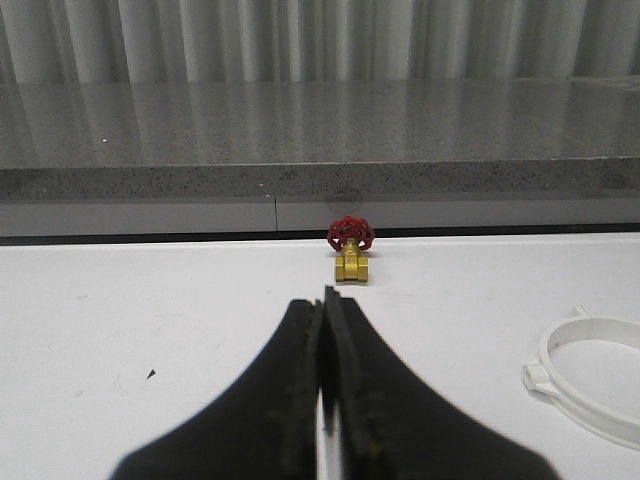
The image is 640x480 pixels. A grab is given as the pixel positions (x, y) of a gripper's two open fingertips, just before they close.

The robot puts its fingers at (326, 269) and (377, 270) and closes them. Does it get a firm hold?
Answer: Yes

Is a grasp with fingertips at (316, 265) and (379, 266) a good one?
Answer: Yes

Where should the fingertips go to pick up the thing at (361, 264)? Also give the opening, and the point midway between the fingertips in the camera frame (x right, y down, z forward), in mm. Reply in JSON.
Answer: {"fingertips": [[310, 245], [391, 243]], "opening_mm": 90, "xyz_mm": [33, 29, 540]}

